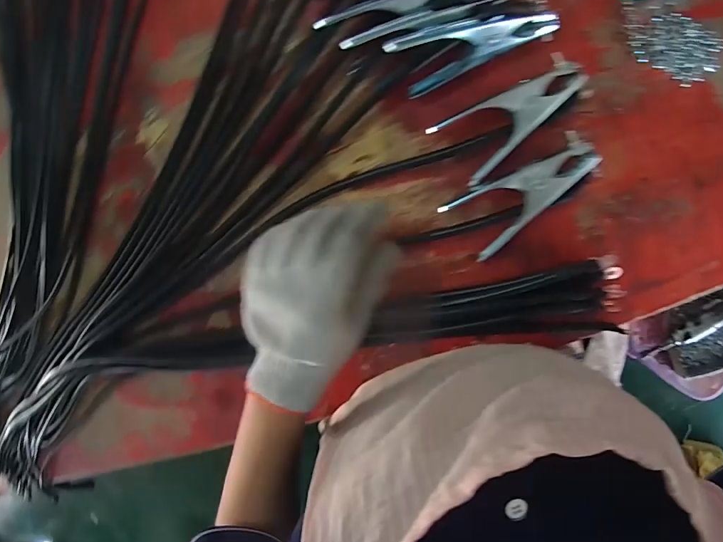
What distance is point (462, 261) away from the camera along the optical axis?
38.1 centimetres

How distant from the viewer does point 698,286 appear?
0.318 meters

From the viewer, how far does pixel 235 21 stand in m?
0.373

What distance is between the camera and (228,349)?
1.548 ft

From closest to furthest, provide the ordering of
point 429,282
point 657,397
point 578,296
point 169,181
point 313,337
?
1. point 313,337
2. point 578,296
3. point 429,282
4. point 169,181
5. point 657,397

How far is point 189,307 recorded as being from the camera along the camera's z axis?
46.3 cm

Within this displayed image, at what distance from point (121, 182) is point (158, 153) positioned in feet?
0.238

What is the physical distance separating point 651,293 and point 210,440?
0.539 metres

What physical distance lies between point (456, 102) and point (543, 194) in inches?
4.16

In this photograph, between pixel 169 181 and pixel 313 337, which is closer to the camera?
pixel 313 337

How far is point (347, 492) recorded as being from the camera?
0.206m

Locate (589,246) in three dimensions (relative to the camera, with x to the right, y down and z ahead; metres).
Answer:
(0.199, -0.026, 0.350)

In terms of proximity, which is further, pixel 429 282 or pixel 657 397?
pixel 657 397

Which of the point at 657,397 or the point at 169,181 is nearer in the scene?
the point at 169,181

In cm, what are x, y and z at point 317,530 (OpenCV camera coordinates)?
(-2.6, 12.9, 19.3)

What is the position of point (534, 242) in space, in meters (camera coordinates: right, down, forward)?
(0.147, -0.027, 0.357)

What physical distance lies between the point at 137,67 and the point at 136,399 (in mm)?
422

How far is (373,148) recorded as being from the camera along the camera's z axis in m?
0.378

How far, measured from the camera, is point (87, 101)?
0.445 meters

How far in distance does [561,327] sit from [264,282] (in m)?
0.257

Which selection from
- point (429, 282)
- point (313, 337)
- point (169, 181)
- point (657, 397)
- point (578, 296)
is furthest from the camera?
point (657, 397)

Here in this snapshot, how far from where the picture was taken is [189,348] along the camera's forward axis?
482mm

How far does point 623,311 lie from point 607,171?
0.129 metres
